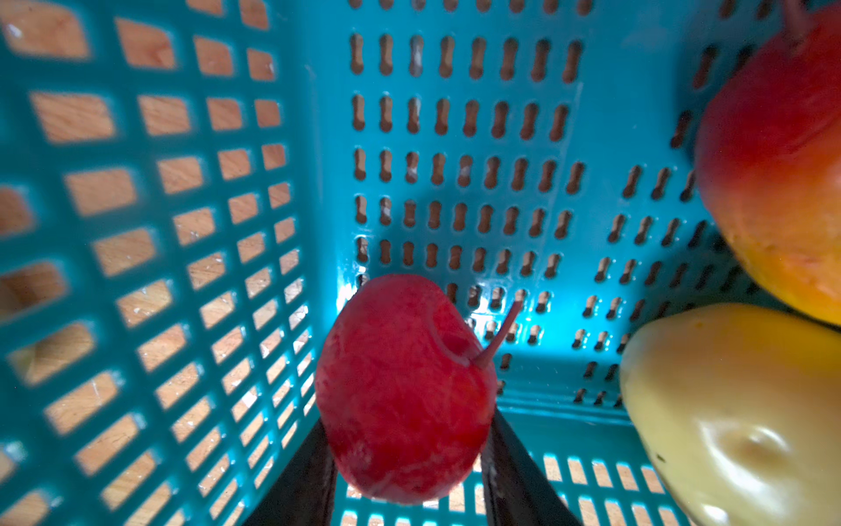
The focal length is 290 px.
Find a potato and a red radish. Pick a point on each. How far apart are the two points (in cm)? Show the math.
Potato: pixel (737, 410), depth ≈ 7.9 cm
Red radish: pixel (400, 387), depth ≈ 7.0 cm
Difference across the image ≈ 9.1 cm
Depth difference = 7.9 - 7.0 = 0.9 cm
Total distance = √(difference across the image² + depth difference²) = √(9.1² + 0.9²) = 9.1 cm
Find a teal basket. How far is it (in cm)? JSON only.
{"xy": [454, 136], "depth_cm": 9.6}
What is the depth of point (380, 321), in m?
0.077
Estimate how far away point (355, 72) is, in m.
0.092
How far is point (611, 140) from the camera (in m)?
0.092
